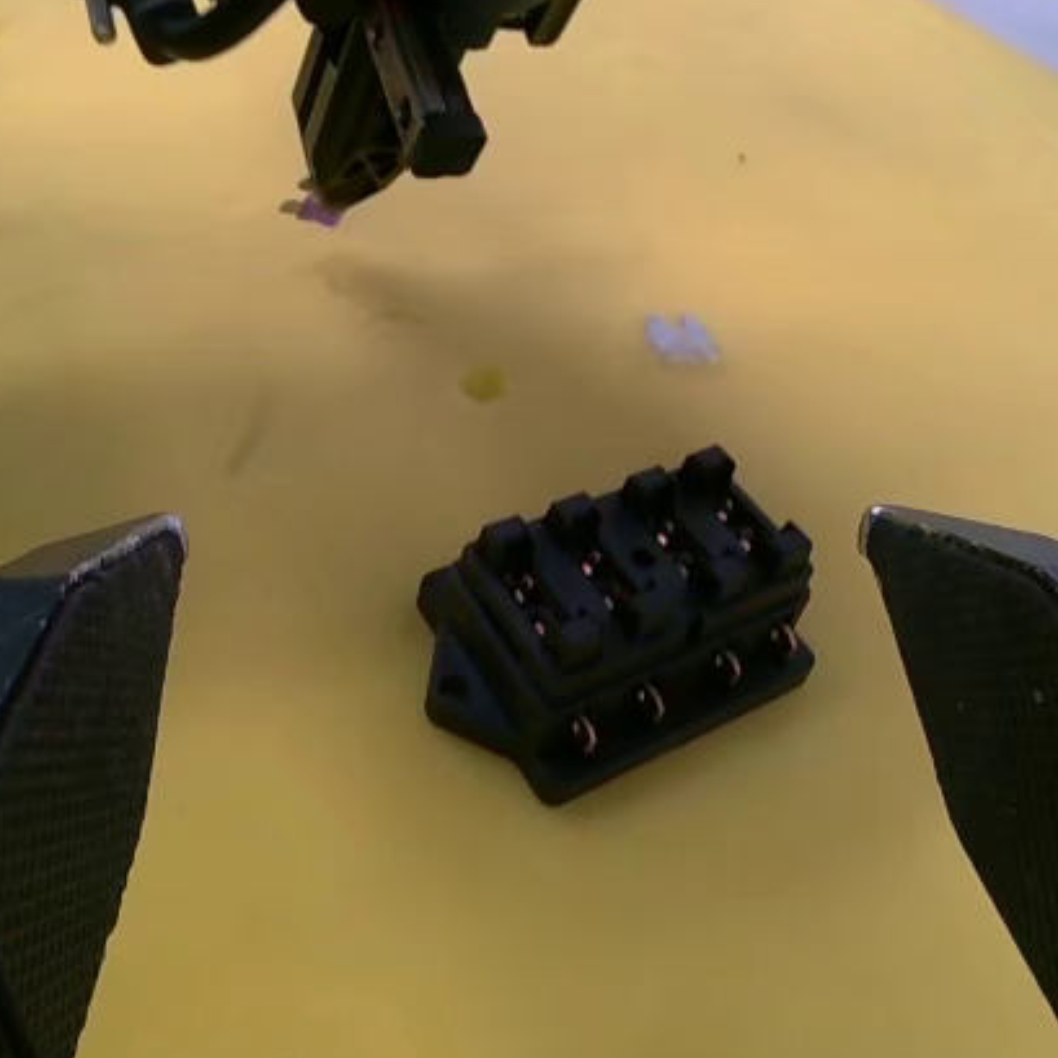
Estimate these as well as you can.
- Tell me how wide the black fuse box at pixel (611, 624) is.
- 5.0 centimeters
